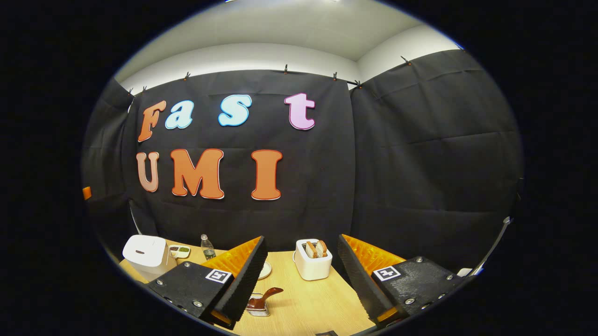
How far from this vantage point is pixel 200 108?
0.677 metres

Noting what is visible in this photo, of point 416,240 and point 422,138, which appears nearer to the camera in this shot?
point 416,240

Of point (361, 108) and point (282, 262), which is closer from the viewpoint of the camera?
point (282, 262)

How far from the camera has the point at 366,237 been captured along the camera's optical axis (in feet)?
2.440

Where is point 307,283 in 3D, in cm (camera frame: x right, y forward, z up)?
(2.6, 45.7, -53.2)

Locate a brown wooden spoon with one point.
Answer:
[268, 295]

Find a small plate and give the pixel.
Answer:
[265, 270]

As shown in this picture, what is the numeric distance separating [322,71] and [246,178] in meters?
1.352

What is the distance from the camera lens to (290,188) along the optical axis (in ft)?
2.703

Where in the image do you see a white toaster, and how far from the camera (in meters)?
(313, 262), 0.467 meters

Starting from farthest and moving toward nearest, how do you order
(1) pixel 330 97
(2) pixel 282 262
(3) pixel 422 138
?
(1) pixel 330 97 > (2) pixel 282 262 > (3) pixel 422 138

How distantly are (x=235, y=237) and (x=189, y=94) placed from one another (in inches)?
42.28

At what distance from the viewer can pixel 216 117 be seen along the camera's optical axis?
27.90 inches

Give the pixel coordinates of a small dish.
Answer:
[180, 252]

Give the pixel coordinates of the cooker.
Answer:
(145, 252)

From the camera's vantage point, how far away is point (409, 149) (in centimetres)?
59.6

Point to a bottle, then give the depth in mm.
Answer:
(208, 248), 495 mm

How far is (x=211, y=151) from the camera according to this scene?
70.7 cm

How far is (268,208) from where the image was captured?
797 mm

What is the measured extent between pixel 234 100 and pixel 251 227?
845 mm

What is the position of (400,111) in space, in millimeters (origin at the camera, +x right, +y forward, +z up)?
(543, 634, 372)

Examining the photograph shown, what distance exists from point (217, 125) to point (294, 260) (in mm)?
910

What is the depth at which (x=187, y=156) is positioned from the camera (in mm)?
668
